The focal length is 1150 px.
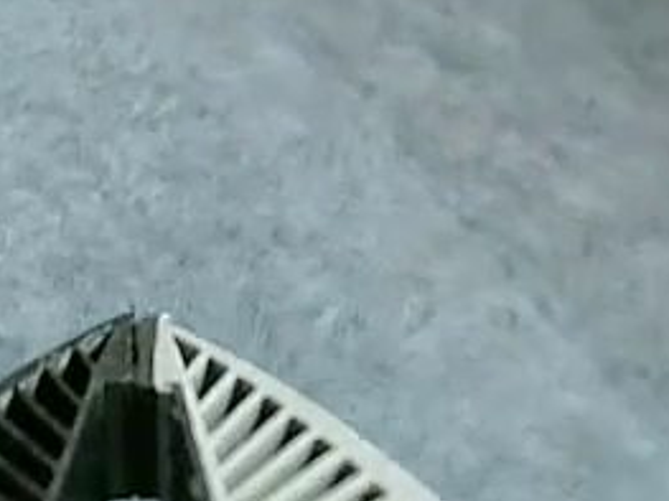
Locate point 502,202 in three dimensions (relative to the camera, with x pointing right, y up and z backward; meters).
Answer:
(0.057, 0.017, -0.404)

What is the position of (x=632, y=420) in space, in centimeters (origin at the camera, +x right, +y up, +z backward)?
(8.5, -4.9, -35.4)

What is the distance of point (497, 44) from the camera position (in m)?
0.454

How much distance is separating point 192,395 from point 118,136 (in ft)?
1.000

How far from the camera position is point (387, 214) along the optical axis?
1.297 feet

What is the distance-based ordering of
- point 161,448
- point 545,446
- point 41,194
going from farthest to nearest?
point 41,194 > point 545,446 > point 161,448

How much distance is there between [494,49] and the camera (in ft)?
1.483

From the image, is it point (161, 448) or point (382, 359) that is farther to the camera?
point (382, 359)

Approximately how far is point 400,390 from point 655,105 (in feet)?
0.537

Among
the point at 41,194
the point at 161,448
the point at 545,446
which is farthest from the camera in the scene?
the point at 41,194

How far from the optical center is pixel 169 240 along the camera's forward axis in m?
0.378

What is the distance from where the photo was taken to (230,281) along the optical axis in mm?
371

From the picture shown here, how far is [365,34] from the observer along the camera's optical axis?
1.482ft

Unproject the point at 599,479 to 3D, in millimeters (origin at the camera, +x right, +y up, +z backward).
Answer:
(72, -63, -340)

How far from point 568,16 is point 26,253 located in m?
0.237

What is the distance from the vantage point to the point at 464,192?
1.331 feet

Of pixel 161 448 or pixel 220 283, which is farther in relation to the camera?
pixel 220 283

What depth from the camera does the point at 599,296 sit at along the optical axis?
383 mm

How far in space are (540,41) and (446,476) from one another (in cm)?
19.6

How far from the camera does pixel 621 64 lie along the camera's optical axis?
0.453 m

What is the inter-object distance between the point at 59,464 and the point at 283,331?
25.6cm

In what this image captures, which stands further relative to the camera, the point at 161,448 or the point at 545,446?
the point at 545,446

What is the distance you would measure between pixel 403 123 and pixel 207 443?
325 millimetres
